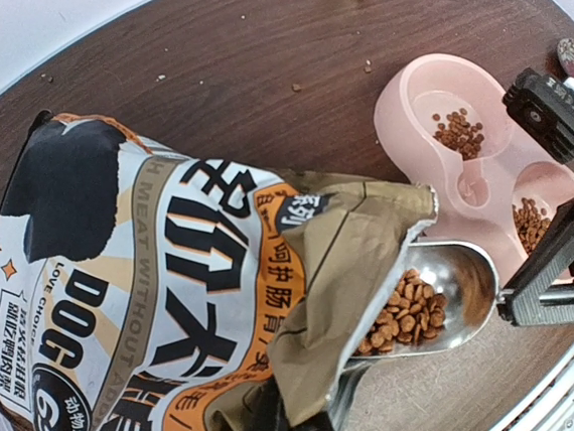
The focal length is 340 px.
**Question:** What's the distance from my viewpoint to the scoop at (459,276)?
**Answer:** About 154 mm

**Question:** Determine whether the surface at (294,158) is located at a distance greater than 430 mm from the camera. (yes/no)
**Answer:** No

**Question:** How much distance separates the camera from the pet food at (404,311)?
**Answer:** About 156 mm

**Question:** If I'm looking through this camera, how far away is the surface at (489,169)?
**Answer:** About 277 mm

